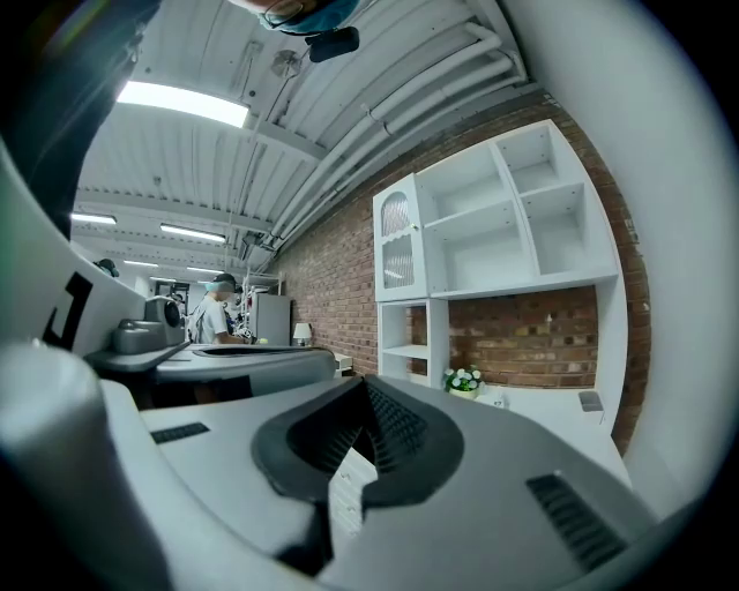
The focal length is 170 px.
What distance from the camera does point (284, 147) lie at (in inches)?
51.38

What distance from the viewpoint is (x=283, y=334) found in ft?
7.716

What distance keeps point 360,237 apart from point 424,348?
3.727 ft

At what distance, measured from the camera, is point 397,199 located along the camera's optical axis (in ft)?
2.895

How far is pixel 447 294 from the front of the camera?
0.661m

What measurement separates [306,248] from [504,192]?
2.408 m

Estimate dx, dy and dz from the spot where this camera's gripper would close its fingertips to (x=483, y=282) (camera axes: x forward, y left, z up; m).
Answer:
(0.659, -0.561, 0.092)

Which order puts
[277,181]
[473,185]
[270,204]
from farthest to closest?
[270,204]
[277,181]
[473,185]

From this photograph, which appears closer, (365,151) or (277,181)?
(365,151)

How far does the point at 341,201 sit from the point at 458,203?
1.473m

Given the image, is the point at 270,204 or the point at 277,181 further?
the point at 270,204

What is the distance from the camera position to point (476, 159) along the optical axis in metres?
0.649

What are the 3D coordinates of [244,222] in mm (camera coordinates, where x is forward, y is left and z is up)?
(2517, 2166, 1174)

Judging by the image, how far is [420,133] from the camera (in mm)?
1112

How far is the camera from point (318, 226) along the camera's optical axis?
2.284m

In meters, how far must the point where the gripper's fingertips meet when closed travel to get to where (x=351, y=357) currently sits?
1.511

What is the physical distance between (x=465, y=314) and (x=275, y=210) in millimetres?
3073

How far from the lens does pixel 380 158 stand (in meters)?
1.397

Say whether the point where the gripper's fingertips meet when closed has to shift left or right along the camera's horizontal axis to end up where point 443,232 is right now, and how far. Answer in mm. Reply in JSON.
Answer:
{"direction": "right", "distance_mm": 373}

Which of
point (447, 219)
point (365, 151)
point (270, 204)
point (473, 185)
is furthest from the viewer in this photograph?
point (270, 204)

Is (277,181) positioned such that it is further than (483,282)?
Yes

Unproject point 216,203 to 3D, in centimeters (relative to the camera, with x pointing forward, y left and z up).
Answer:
(211.8, 249.5, 140.9)

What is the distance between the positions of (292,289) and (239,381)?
287.3cm

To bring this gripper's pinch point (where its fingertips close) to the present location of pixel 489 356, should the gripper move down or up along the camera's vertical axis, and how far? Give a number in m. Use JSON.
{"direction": "down", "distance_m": 0.283}

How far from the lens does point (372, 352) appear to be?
1.336m

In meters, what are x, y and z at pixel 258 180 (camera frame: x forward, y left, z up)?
(1.878, 1.500, 1.473)

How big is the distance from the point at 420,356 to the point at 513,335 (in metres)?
0.476
